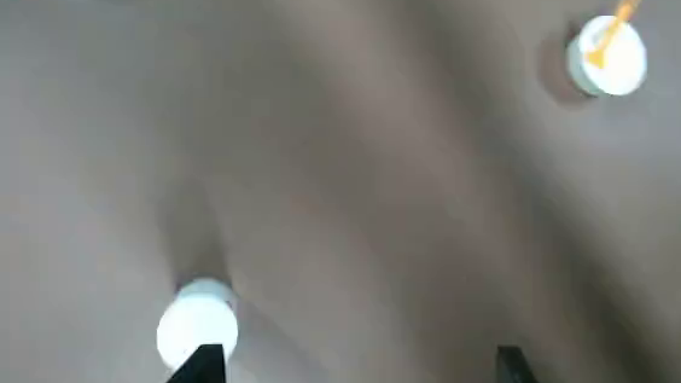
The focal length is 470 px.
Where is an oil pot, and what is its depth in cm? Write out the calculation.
Pixel: (197, 320)
Edges: (157, 327), (237, 319)
Apparent span = sqrt((237 - 157)^2 + (327 - 319)^2) = 80 px
Physical span ≈ 6.3 cm
Depth = focal length * physical span / apparent span = 470 * 6.3 / 80 = 37.0 cm
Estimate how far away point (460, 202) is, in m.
0.647
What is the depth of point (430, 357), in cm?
61.0
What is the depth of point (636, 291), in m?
0.739
